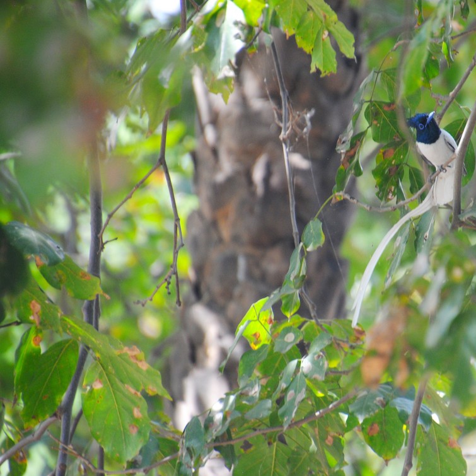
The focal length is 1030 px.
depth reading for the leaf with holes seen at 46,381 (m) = 1.2
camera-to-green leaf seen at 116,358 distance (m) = 1.2
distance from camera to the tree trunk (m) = 1.5
